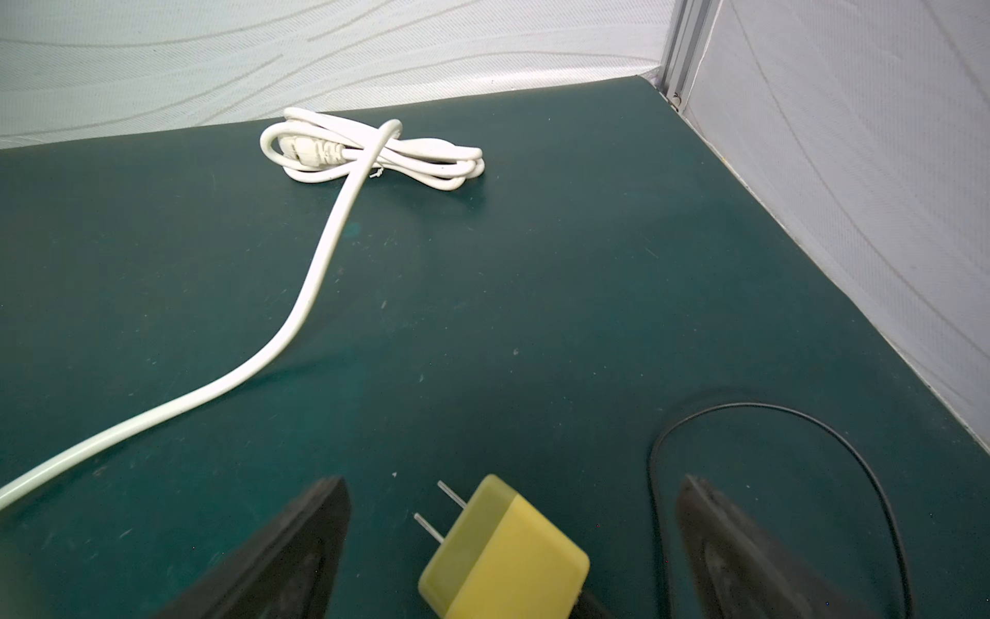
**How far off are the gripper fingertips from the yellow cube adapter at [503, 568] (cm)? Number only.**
3.5

